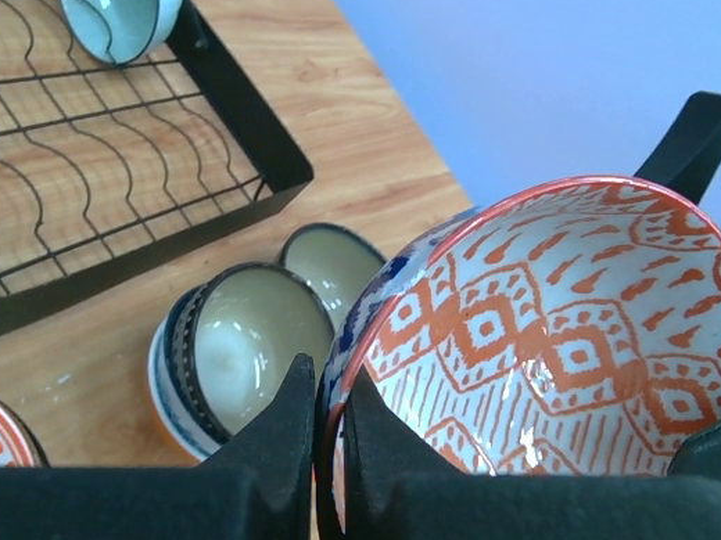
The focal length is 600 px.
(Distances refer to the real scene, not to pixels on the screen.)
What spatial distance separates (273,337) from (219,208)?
0.141 m

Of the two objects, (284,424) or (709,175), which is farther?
(709,175)

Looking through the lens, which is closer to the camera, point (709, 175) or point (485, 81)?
point (709, 175)

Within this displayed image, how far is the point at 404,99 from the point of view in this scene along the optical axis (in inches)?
34.26

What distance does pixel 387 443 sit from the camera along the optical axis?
0.091 m

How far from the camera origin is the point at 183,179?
1.533 ft

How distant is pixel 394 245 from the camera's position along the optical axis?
643 millimetres

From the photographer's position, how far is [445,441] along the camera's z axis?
0.579 ft

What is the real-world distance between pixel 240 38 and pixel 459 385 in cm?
56.8

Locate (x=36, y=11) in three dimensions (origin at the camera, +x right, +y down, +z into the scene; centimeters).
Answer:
(-25.0, -19.9, 45.5)

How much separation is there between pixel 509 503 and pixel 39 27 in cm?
52.4

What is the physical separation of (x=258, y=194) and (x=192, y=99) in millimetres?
101

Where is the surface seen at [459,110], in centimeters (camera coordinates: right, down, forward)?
(13.4, -21.7, 82.9)

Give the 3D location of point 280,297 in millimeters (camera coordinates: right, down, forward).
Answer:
(-50, 17, 372)

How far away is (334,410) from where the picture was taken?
11.0 cm

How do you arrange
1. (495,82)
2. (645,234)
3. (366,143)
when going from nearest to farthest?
(645,234)
(366,143)
(495,82)

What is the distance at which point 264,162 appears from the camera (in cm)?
51.7

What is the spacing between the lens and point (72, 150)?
41.7 cm

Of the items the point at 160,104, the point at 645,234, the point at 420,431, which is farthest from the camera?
the point at 160,104

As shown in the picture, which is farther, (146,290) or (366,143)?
(366,143)

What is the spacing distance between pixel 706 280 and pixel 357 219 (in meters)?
0.481

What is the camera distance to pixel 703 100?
0.236 metres
